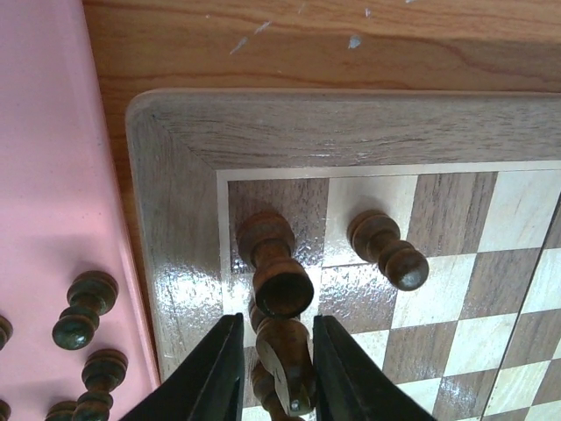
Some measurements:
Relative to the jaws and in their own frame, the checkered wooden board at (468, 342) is 0.079 m right, 0.038 m down and 0.035 m forward.
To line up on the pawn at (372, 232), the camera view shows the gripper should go up.
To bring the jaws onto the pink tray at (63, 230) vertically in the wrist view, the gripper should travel 0.018 m up.
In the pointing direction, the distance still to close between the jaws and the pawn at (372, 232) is 0.018 m.
